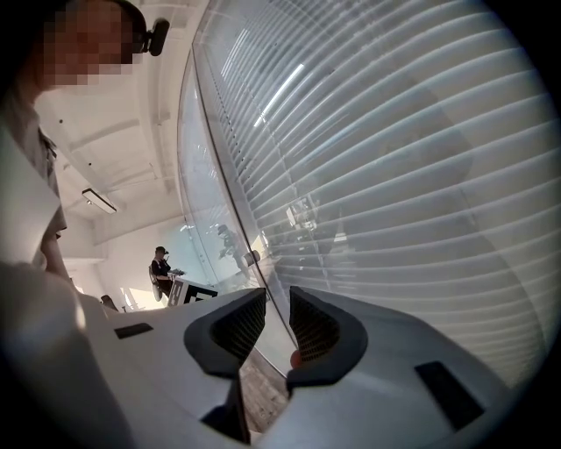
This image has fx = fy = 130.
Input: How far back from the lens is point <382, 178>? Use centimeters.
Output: 9.6 centimeters
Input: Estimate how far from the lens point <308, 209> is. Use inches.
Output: 6.8 inches
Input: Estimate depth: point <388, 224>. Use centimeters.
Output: 10.2 centimeters
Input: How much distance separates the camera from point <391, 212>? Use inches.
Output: 3.9 inches
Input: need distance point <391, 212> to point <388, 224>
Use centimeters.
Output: 1.1 centimeters
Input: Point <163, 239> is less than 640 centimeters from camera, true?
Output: yep
